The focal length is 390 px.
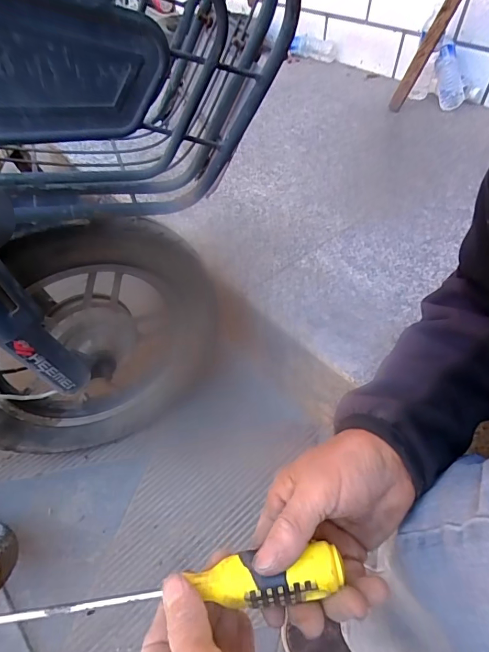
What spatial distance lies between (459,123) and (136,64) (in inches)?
43.24

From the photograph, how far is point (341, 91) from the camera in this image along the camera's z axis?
1.18 m

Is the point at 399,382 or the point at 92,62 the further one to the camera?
the point at 399,382

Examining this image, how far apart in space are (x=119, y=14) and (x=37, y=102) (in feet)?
0.22

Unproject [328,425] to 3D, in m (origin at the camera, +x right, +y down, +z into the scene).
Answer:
(0.143, 0.169, 0.659)

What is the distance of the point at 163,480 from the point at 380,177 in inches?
29.67

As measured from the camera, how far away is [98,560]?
52.8 centimetres

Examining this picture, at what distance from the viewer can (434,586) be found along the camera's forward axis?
21.4 centimetres

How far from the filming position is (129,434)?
2.070 feet

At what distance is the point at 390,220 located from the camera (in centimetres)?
75.6

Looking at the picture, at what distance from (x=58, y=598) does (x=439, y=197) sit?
37.20 inches

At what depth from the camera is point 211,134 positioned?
1.061 feet

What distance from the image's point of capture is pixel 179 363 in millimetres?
620

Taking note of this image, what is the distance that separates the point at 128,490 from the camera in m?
0.59

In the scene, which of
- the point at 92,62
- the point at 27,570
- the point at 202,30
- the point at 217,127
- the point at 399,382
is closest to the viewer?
the point at 92,62

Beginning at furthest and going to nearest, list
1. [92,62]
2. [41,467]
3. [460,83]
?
1. [460,83]
2. [41,467]
3. [92,62]

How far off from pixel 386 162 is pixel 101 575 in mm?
959

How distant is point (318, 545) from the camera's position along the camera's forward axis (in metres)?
0.24

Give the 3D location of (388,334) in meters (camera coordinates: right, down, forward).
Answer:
(0.214, 0.012, 0.576)

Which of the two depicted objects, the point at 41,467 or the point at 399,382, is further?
the point at 41,467

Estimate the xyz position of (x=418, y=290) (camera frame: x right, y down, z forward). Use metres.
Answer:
(0.284, -0.059, 0.634)

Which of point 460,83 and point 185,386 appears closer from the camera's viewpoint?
point 185,386

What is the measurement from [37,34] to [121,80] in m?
0.04
